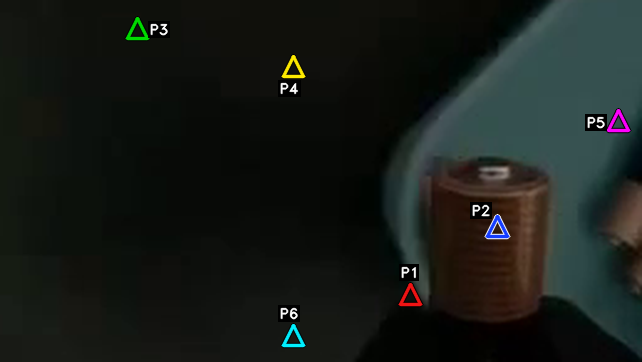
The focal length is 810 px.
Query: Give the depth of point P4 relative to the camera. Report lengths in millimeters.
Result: 218 mm
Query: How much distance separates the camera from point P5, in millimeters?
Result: 230 mm
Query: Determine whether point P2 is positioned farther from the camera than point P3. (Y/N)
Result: N
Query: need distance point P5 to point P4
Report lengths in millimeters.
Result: 95 mm
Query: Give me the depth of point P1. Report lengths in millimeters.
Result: 229 mm
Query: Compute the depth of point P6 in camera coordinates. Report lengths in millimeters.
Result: 223 mm
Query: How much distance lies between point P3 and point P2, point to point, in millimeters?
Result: 145 mm
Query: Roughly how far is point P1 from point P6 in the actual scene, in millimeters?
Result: 35 mm
